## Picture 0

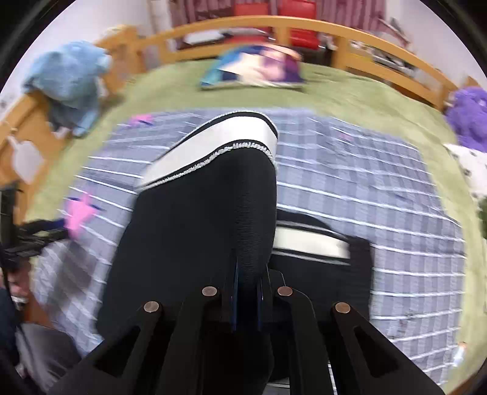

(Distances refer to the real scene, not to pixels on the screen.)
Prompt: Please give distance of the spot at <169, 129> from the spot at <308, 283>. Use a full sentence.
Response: In the real scene, the spot at <169, 129> and the spot at <308, 283> are separated by 47.3 cm, point to point.

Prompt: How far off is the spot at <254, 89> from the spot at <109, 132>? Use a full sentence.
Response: The spot at <254, 89> lies at a distance from the spot at <109, 132> of about 53.6 cm.

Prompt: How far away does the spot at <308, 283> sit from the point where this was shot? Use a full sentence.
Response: The spot at <308, 283> lies at roughly 20.1 cm from the camera.

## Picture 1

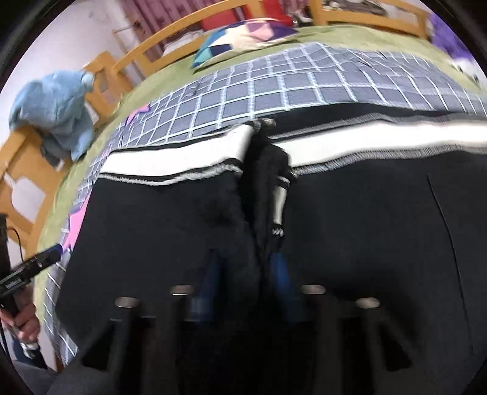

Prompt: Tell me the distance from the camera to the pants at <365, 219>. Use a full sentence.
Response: Seen from the camera, the pants at <365, 219> lie at a depth of 10.2 cm.

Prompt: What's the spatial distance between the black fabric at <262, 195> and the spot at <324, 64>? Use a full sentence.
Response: The spot at <324, 64> lies at a distance from the black fabric at <262, 195> of about 31.1 cm.

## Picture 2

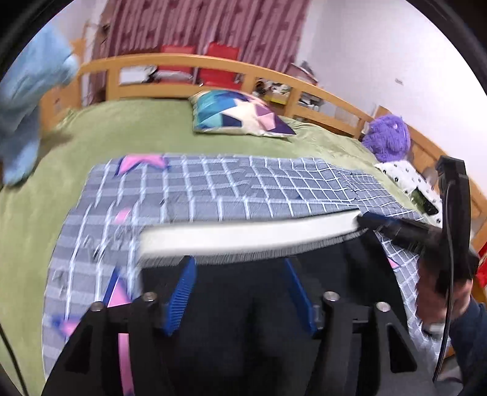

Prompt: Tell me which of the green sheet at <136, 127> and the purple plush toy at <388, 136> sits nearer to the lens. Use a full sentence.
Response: Looking at the green sheet at <136, 127> and the purple plush toy at <388, 136>, the camera sits closer to the green sheet.

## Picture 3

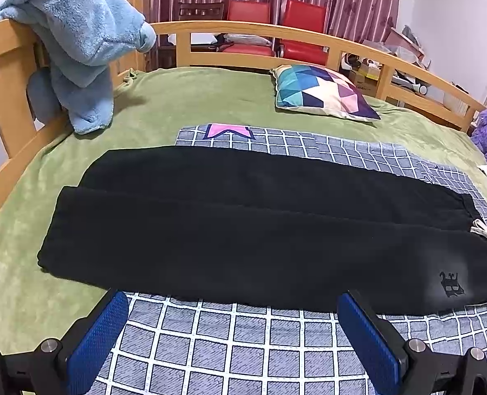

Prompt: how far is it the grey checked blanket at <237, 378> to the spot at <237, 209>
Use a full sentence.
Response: A straight line from the grey checked blanket at <237, 378> to the spot at <237, 209> would be 23.7 cm long.

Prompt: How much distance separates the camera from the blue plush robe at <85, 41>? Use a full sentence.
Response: The distance from the camera to the blue plush robe at <85, 41> is 40.9 cm.

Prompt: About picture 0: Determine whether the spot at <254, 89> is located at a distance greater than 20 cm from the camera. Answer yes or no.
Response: yes

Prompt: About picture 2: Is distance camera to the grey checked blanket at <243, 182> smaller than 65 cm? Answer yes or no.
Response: yes

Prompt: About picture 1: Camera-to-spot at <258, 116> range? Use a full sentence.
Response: The distance between the lens and the spot at <258, 116> is 20.1 cm.

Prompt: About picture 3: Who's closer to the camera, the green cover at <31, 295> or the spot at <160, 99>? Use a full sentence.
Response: Depth-wise, of the green cover at <31, 295> and the spot at <160, 99>, the nearer is the green cover at <31, 295>.

